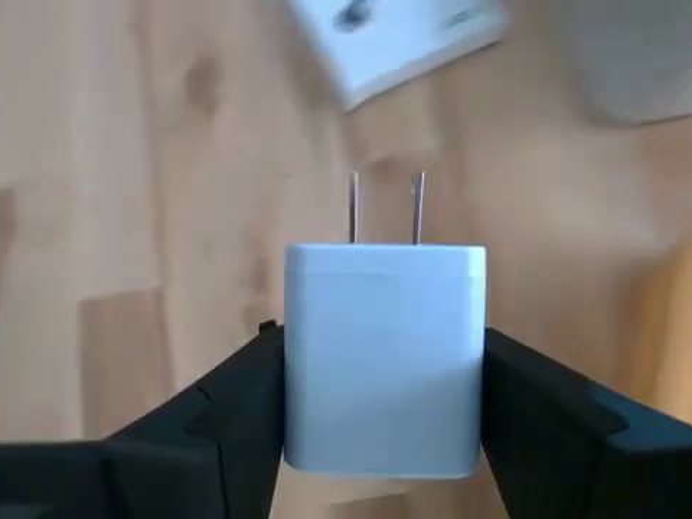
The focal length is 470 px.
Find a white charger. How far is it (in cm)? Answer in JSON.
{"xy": [385, 302], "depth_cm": 8.3}
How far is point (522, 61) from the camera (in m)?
0.222
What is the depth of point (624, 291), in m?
0.191
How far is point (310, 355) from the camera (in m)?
0.084
